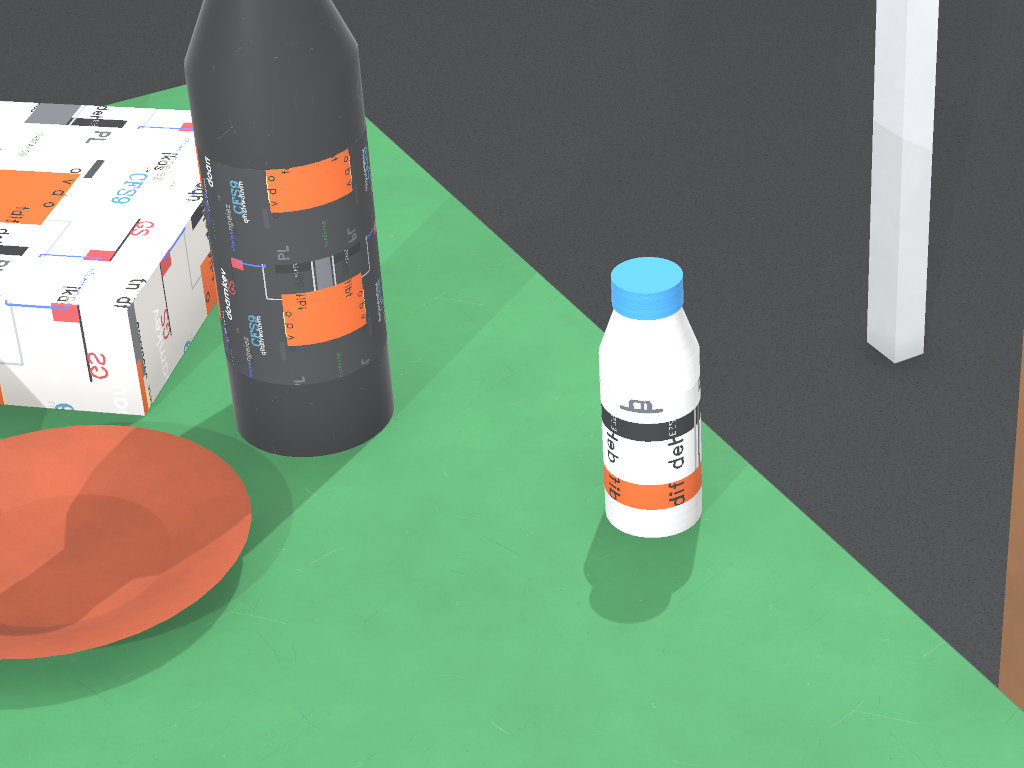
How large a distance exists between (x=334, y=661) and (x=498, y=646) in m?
0.068

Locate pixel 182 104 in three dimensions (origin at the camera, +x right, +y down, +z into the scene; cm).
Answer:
(-19.8, -16.8, 142.3)

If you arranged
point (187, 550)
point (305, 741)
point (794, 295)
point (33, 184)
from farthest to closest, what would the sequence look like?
1. point (794, 295)
2. point (33, 184)
3. point (187, 550)
4. point (305, 741)

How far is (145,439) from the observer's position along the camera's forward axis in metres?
1.088

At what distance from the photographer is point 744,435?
8.796 feet

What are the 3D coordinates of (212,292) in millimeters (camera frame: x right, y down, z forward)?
(-154, -47, 1215)

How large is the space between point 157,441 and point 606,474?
21.2cm

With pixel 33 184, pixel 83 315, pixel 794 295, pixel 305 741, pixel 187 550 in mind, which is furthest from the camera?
pixel 794 295

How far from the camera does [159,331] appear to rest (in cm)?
114.5

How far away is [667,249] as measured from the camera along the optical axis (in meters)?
3.048

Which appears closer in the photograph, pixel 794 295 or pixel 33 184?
pixel 33 184

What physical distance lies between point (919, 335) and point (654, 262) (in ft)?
6.029

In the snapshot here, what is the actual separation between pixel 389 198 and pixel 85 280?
0.232m

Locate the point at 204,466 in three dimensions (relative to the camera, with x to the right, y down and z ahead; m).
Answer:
(-0.139, 0.037, 1.067)

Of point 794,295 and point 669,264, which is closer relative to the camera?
point 669,264

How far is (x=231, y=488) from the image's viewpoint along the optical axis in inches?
41.35

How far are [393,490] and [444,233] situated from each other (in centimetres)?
23.8

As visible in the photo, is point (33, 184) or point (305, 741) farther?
point (33, 184)

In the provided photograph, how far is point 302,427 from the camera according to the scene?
1.089 m

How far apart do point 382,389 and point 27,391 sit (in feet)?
0.581

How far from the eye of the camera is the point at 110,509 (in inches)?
41.85

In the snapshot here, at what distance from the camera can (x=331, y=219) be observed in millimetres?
1038

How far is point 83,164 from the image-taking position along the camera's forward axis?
122.9cm
